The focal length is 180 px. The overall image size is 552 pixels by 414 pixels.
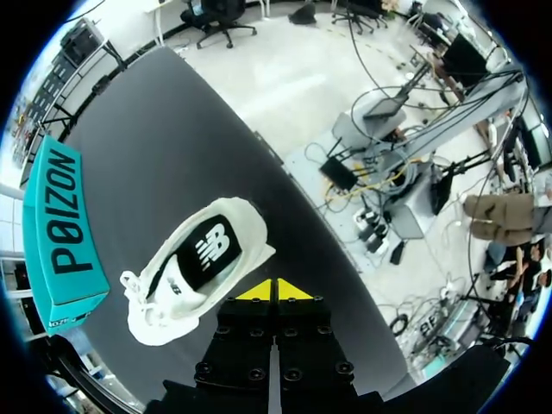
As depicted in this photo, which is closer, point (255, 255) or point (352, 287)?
point (255, 255)

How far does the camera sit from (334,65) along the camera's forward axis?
1.22 m

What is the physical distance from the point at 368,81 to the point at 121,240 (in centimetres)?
194.9

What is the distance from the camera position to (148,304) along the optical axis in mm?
152

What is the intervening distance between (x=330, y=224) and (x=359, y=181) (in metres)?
0.29

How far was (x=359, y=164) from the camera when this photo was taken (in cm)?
93.6

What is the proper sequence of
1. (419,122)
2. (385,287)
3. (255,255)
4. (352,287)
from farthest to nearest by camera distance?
(419,122) → (385,287) → (352,287) → (255,255)

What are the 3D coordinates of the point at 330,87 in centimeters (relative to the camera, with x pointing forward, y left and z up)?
(116.5, -43.3, 99.3)

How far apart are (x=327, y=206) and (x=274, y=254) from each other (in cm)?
72.9

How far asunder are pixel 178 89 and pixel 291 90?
1121 millimetres

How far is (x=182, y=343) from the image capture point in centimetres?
21.8

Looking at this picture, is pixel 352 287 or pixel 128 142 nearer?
pixel 352 287

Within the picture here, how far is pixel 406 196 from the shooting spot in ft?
2.52

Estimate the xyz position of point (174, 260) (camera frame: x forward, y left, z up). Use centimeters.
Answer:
(16.2, 10.5, -5.1)

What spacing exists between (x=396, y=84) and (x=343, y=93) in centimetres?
80.4

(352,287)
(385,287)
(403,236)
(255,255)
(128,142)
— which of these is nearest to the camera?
(255,255)

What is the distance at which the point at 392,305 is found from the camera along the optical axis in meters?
0.95

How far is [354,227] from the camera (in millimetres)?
895

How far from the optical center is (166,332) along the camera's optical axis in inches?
6.31

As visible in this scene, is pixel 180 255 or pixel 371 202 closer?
pixel 180 255

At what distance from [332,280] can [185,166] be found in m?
0.28

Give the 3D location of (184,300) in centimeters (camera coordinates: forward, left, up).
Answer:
(14.7, 9.1, -8.7)

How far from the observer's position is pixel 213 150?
0.26 metres
